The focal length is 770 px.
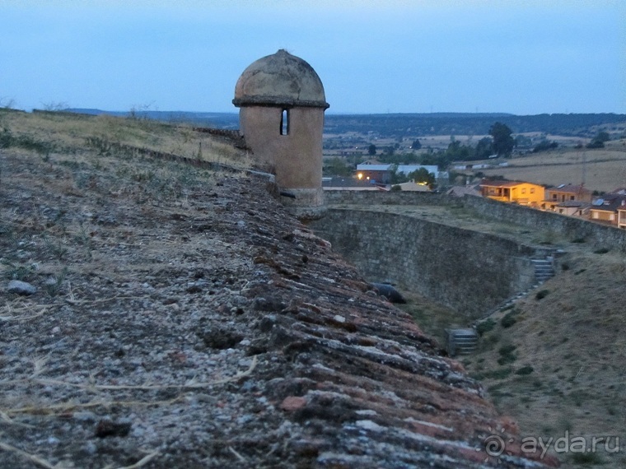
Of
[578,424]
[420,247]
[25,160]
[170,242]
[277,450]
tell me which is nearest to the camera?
[277,450]

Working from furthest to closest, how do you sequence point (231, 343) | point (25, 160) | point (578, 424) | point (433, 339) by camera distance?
point (578, 424) > point (25, 160) > point (433, 339) > point (231, 343)

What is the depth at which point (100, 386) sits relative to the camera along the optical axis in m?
2.58

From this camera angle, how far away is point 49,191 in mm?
6199

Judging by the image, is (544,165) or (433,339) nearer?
(433,339)

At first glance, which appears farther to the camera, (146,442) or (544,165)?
(544,165)

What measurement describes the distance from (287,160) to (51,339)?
9.97 m

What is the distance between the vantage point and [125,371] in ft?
8.88

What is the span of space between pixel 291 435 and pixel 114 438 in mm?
513

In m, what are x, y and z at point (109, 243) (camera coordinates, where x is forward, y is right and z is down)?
(4.65, -1.24, 0.06)

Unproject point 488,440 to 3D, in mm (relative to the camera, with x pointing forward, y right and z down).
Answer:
(2410, 554, 650)

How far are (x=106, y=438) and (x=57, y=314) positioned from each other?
4.16 ft

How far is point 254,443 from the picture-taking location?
214 cm

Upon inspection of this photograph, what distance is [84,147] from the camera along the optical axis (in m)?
9.78

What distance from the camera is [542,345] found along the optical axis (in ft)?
48.6

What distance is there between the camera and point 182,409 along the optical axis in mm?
2395

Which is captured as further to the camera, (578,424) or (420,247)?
(420,247)

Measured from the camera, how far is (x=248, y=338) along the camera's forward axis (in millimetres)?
2977

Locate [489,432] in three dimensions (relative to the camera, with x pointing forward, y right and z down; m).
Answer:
(2.49, 0.57, 0.64)

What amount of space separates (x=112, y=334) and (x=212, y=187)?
183 inches

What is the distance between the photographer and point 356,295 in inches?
165

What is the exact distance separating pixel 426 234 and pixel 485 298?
145 inches

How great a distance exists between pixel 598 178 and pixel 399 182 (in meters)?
14.2
